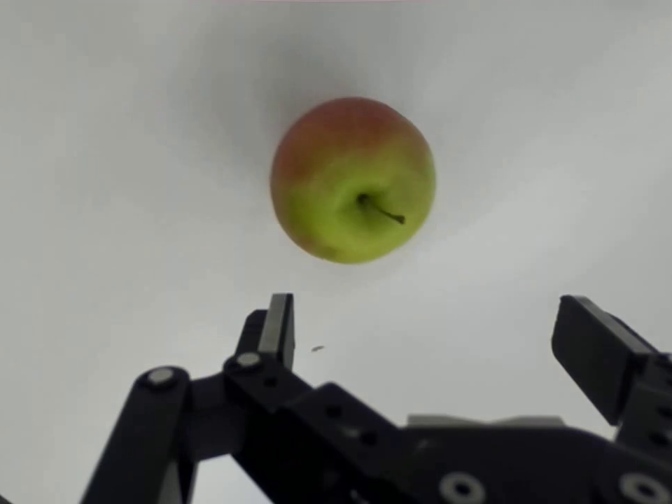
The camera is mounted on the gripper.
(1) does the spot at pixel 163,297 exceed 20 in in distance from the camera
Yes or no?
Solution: No
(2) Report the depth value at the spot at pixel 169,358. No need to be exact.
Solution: Approximately 0.27 m
